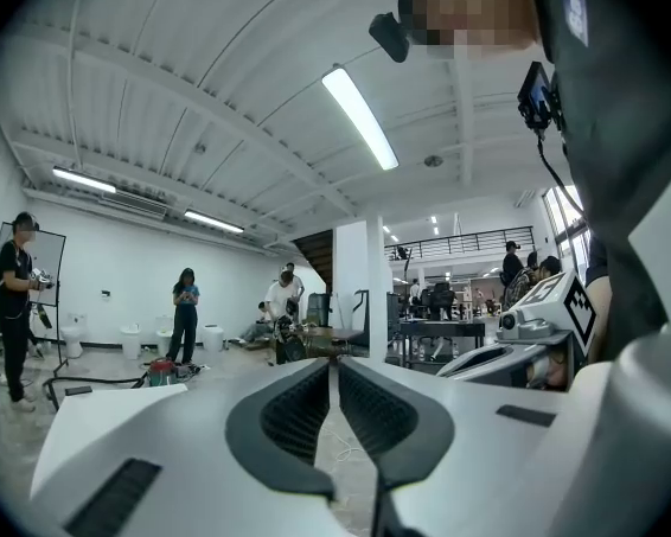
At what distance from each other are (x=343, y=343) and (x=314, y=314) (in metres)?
1.86

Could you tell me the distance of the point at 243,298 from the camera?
5362 millimetres

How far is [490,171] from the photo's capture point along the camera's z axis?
2.30m

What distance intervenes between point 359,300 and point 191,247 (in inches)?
185.35

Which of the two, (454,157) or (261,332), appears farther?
(261,332)

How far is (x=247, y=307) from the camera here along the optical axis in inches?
213.35

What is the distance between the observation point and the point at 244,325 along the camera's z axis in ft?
17.20

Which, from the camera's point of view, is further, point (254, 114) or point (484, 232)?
point (484, 232)

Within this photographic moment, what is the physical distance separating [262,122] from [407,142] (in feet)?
6.18

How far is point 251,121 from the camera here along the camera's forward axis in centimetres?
171.1

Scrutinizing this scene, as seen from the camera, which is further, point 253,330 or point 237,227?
point 253,330

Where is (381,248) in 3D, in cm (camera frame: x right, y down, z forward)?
(87.0, -38.7, 336.1)

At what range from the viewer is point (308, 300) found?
5663mm

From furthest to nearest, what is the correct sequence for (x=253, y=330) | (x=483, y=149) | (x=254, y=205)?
(x=253, y=330), (x=254, y=205), (x=483, y=149)

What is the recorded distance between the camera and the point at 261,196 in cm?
336.6

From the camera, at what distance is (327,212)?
4.08m

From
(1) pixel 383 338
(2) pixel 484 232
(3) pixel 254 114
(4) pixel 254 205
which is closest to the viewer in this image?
(3) pixel 254 114

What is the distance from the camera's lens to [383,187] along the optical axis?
3.15 metres

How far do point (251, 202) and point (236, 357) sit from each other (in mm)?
3505

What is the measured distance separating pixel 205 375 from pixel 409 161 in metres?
4.79

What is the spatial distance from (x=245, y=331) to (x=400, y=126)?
606.3 centimetres

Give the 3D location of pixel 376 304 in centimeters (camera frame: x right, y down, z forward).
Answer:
(74.7, 65.0, 320.2)

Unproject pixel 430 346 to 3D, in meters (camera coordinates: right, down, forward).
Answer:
(2.100, 1.718, 3.497)
